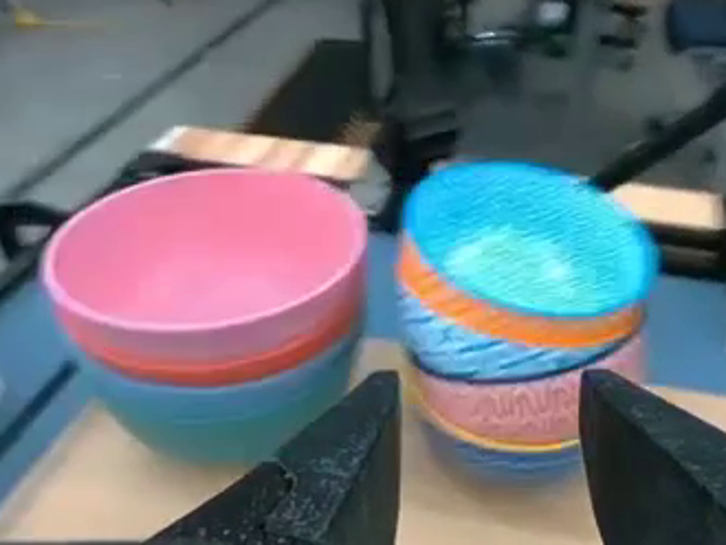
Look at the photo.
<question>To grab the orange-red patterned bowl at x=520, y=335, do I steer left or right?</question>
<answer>right</answer>
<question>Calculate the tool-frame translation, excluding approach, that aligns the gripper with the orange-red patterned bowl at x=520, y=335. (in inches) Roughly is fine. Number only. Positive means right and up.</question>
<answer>(1, -3)</answer>
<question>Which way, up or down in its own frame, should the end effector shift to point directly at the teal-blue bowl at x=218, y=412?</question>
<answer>down</answer>
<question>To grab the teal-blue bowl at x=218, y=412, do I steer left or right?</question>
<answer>left</answer>
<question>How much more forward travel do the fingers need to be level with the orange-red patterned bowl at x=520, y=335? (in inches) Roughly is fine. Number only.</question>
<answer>7</answer>
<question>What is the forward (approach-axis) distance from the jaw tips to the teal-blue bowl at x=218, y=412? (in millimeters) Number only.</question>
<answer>188</answer>
